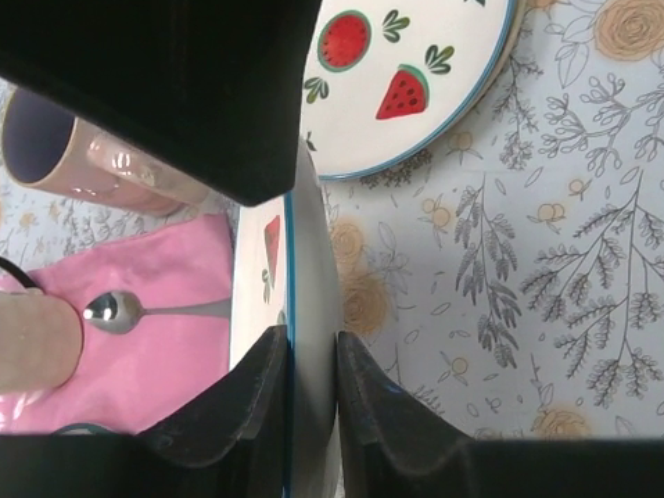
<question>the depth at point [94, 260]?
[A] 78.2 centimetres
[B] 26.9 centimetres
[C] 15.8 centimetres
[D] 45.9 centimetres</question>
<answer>D</answer>
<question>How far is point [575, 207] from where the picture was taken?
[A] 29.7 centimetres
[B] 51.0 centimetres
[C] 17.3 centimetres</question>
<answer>A</answer>
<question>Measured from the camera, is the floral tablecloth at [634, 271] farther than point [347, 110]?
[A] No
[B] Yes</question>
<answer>A</answer>
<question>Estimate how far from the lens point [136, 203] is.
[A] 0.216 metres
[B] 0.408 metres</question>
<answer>B</answer>
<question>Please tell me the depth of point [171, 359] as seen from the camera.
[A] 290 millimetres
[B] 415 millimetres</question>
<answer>B</answer>
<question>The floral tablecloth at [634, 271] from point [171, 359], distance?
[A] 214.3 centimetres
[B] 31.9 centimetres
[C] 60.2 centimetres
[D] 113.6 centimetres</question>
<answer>B</answer>
